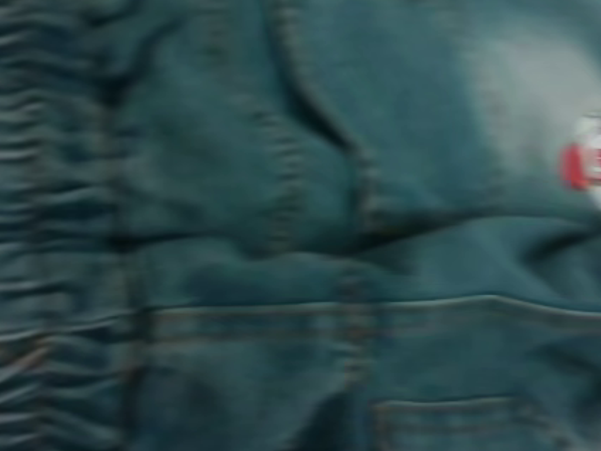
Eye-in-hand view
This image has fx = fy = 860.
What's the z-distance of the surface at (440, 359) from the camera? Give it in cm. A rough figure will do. Around 31 cm.
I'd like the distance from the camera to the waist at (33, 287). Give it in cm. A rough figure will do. Around 22 cm.
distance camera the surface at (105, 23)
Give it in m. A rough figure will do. Around 0.26 m.
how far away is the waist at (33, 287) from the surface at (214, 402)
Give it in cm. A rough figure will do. Around 6 cm.
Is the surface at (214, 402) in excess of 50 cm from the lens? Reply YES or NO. NO.
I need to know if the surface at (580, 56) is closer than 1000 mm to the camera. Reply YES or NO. YES.
